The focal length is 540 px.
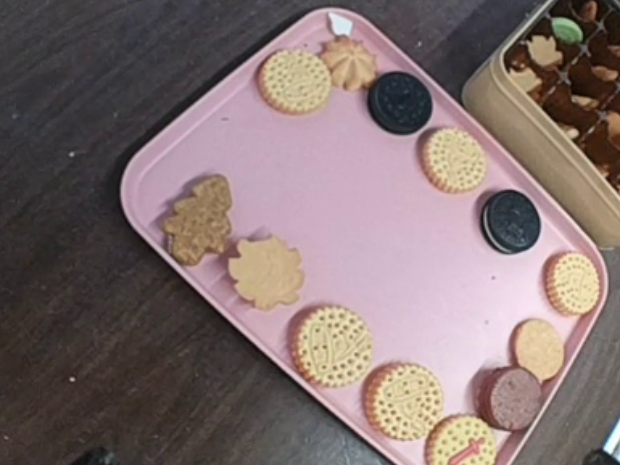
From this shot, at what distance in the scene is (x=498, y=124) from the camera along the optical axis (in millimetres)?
371

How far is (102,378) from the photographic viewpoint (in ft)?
0.940

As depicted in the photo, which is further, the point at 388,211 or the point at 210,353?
the point at 388,211

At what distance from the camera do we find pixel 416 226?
354mm

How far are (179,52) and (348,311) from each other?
0.667 feet

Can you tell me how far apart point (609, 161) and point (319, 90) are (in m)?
0.229

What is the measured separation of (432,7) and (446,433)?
1.069 ft

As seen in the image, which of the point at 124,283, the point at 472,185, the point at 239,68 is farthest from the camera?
the point at 472,185

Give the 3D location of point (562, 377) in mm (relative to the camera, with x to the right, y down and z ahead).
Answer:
(176, 103, 343)

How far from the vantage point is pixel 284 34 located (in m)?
0.352

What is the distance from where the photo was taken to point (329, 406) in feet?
0.982

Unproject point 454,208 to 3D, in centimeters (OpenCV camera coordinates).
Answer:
(10.0, -1.6, 36.3)

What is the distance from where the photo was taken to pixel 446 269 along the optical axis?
351mm

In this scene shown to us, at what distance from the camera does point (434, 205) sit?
1.181 feet

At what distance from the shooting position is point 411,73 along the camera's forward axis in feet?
1.234

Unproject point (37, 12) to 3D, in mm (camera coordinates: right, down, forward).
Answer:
(-194, -152, 328)

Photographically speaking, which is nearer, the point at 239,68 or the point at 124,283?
the point at 124,283

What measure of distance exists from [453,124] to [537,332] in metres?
0.160

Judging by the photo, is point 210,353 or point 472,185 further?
point 472,185

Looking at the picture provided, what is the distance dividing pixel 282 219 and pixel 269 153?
44mm

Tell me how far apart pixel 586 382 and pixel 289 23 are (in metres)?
0.347

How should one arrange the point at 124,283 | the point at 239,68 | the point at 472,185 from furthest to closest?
1. the point at 472,185
2. the point at 239,68
3. the point at 124,283

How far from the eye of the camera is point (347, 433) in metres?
0.312
